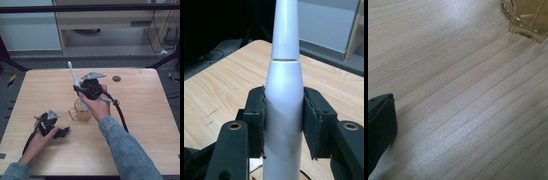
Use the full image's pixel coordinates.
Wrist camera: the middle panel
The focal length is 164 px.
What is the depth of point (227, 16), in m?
1.462
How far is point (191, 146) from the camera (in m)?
0.284
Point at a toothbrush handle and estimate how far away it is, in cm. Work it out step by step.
Location: (284, 109)
Opposite edges: (265, 89), (303, 90)
Span in the image = √((303 - 265)² + (90 - 89)²) = 38 px
Physical span ≈ 2.1 cm
Distance = focal length · physical span / span in the image = 164 · 2.1 / 38 = 9.1 cm
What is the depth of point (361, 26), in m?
1.236
